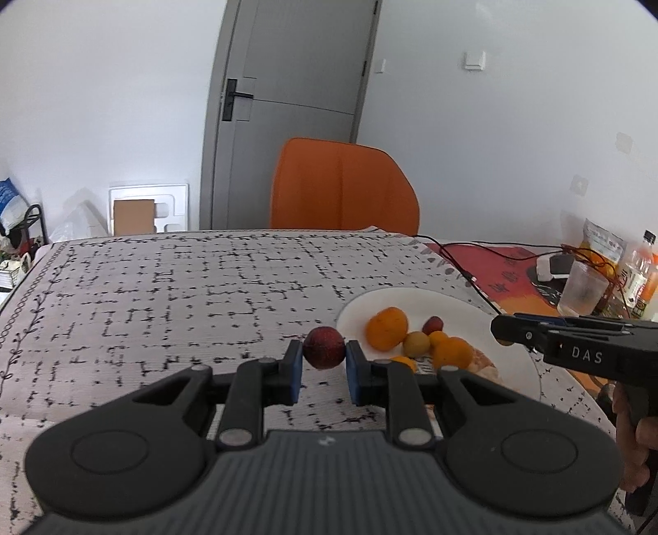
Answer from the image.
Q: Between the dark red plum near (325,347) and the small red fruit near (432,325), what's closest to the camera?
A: The dark red plum.
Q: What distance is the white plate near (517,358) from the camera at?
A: 0.261 metres.
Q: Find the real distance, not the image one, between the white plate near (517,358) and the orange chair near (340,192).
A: 0.683 metres.
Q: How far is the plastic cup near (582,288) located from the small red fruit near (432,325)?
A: 0.371 metres.
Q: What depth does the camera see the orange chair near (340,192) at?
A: 0.844 metres.
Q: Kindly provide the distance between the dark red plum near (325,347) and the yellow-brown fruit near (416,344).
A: 0.166 metres.
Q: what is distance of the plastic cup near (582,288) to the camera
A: 0.409 metres.
